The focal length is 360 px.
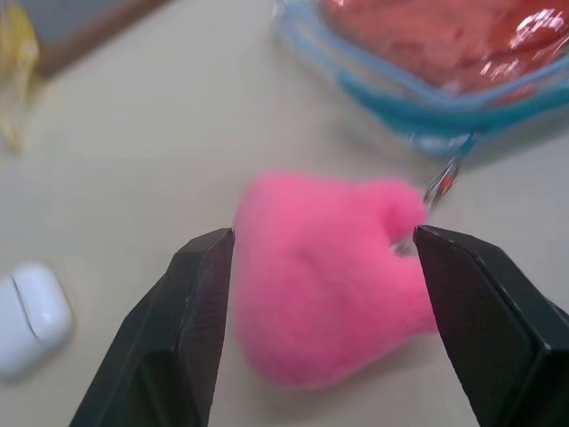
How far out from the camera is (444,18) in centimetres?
21.1

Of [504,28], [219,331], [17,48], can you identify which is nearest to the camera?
[219,331]

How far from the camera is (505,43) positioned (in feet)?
0.633

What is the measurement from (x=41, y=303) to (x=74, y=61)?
23.2 centimetres

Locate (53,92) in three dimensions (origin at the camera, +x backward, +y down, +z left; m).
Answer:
(-0.303, -0.104, 0.198)

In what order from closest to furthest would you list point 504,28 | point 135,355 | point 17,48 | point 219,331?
1. point 135,355
2. point 219,331
3. point 504,28
4. point 17,48

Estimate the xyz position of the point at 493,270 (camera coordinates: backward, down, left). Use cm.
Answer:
(-6.9, 1.1, -4.1)

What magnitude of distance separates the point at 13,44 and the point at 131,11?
0.106 metres

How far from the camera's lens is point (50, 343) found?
0.192 m

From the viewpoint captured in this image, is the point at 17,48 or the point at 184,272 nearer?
the point at 184,272

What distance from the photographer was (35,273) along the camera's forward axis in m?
0.204

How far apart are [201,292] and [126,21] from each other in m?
0.353

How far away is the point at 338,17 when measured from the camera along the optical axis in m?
0.252

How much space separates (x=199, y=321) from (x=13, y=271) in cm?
21.2

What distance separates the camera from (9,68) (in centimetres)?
30.9

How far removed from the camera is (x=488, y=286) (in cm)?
6.7

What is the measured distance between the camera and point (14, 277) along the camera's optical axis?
210mm

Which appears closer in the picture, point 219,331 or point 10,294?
point 219,331

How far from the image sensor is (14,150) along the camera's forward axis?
280 mm

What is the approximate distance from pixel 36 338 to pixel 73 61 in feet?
0.821

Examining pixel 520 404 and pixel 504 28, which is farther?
pixel 504 28

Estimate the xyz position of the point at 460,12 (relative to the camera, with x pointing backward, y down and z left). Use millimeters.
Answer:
(-210, -121, -105)
